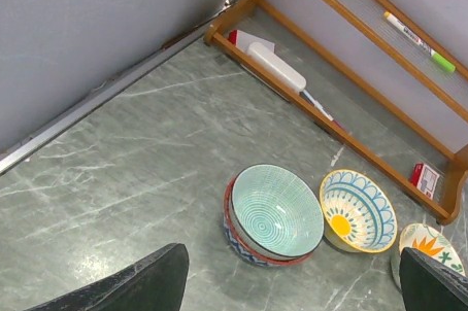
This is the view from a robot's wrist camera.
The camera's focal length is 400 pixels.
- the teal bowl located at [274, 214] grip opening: 11.1 centimeters
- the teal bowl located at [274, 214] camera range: 45.8 centimeters
